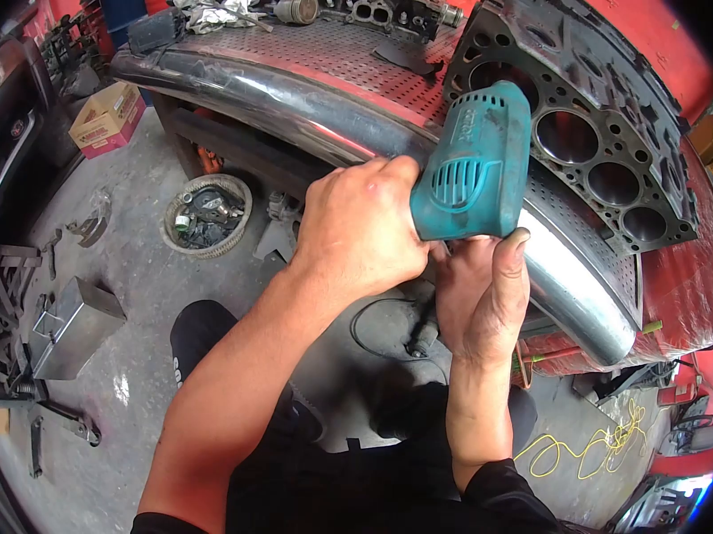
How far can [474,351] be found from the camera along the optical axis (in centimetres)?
19.3

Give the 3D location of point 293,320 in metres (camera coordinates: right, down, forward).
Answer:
(-0.041, 0.035, 0.173)

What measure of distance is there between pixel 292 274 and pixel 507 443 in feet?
1.097

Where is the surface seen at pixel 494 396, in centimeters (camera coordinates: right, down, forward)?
(13.5, 12.4, 22.1)

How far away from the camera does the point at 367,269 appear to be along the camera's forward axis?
177 millimetres

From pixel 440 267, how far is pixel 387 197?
10.3 centimetres

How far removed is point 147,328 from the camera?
67.5 centimetres

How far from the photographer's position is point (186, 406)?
0.163 metres

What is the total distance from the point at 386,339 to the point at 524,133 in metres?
0.730

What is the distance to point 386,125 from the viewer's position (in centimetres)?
26.5

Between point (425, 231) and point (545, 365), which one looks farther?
point (545, 365)

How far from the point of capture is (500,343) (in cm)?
17.5

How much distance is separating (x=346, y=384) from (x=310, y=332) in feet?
2.048

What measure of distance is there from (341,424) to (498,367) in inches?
24.93

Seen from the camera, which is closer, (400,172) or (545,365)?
(400,172)

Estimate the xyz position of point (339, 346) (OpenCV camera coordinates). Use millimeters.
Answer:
(-47, 230, 771)

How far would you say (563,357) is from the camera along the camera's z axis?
653 millimetres

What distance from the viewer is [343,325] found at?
0.801m

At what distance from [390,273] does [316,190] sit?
0.081 m

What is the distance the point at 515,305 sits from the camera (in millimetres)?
164

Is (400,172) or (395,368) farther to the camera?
(395,368)
